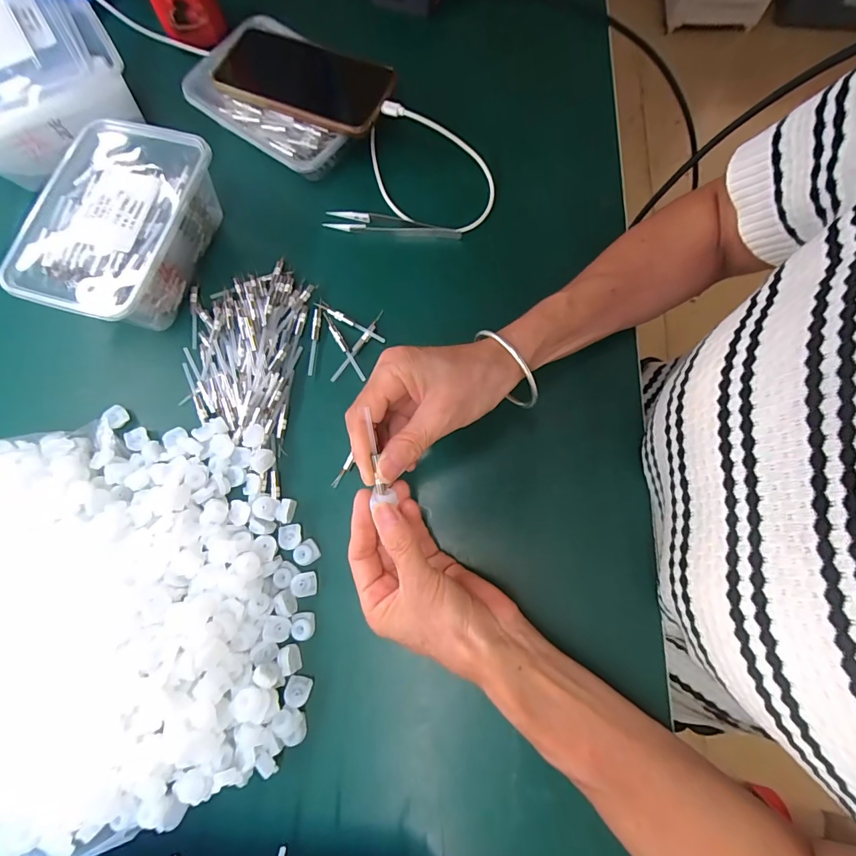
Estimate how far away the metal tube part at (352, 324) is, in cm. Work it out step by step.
Edge pixels: (318, 305), (385, 341)
True size across the view ~ 6.6 cm
Size in pixels = sqrt((385 - 318)**2 + (341 - 305)**2) = 76 px
Focal length ~ 420 px
Distance from the camera = focal length * true size / size in pixels = 420 * 6.6 / 76 = 36.5 cm
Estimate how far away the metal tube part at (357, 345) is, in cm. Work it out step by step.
Edge pixels: (382, 311), (333, 382)
True size across the view ~ 7.4 cm
Size in pixels = sqrt((382 - 333)**2 + (382 - 311)**2) = 86 px
Distance from the camera = focal length * true size / size in pixels = 420 * 7.4 / 86 = 36.1 cm
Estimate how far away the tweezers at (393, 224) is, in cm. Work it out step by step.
Edge pixels: (322, 223), (462, 233)
True size across the view ~ 12.8 cm
Size in pixels = sqrt((462 - 322)**2 + (233 - 223)**2) = 140 px
Distance from the camera = focal length * true size / size in pixels = 420 * 12.8 / 140 = 38.4 cm
